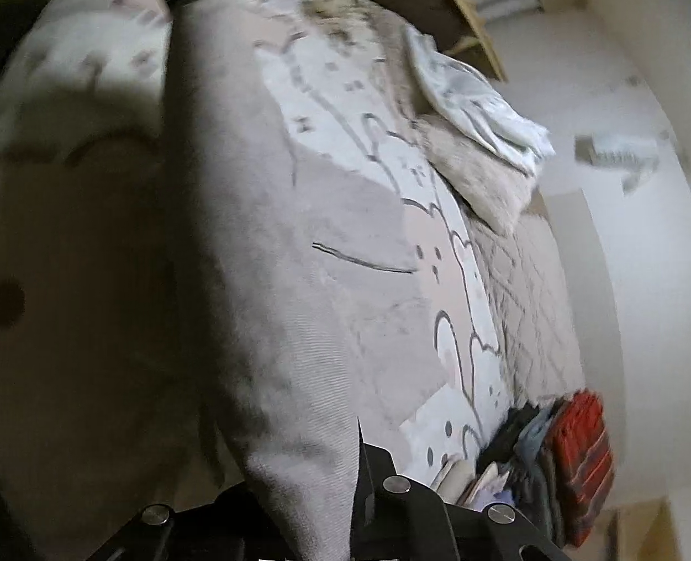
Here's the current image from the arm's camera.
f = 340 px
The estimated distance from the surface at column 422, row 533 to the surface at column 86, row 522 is 151 mm.
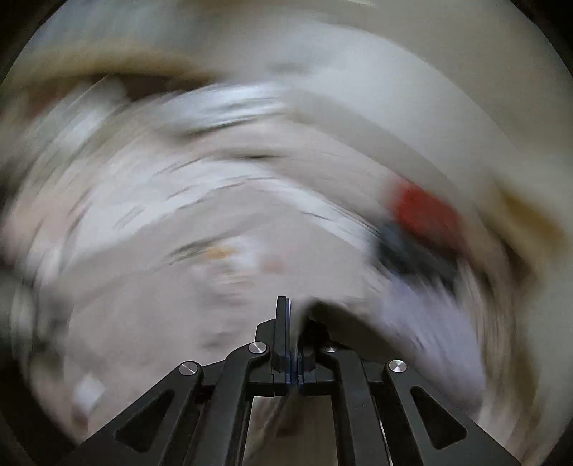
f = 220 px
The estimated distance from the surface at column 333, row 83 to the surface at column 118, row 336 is 1420 mm.
